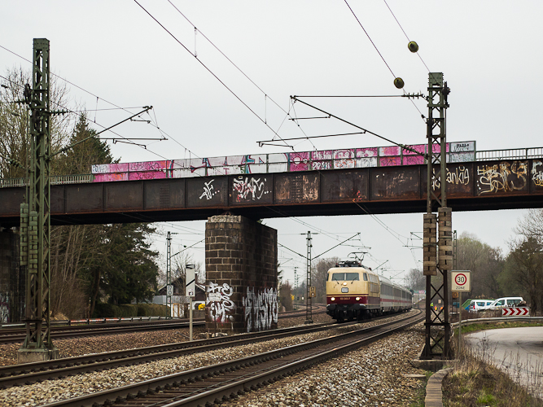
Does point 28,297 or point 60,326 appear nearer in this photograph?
point 28,297

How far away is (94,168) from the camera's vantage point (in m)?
32.7

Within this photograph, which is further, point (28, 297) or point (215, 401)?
point (28, 297)

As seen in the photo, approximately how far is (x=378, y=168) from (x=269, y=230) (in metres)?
8.86

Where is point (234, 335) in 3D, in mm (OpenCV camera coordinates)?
(-1576, 5687, 28149)

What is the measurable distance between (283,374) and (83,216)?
21.5 metres

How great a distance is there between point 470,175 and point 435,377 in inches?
590

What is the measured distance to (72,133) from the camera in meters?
51.2

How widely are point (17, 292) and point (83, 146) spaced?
14.2 m

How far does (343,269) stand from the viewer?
4390 cm

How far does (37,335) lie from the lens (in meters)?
17.4

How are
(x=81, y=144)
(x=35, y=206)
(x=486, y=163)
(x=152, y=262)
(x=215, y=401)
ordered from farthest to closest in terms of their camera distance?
(x=152, y=262) > (x=81, y=144) > (x=486, y=163) > (x=35, y=206) > (x=215, y=401)

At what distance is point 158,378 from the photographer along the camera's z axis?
12.2m

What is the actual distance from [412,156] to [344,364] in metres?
14.2

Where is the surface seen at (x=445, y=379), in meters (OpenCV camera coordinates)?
(3.77, 3.82, 14.26)

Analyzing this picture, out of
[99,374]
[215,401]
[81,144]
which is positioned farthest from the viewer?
[81,144]

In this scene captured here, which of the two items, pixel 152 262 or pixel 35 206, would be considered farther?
pixel 152 262

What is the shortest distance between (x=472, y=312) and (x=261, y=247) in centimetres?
3508

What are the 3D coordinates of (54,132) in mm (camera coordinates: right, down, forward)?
(-14097, -4619, 42261)

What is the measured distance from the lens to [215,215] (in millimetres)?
31770

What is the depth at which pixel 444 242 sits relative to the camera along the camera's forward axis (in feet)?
57.7

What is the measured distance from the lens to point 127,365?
15.5 meters

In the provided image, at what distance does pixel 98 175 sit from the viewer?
32169 millimetres
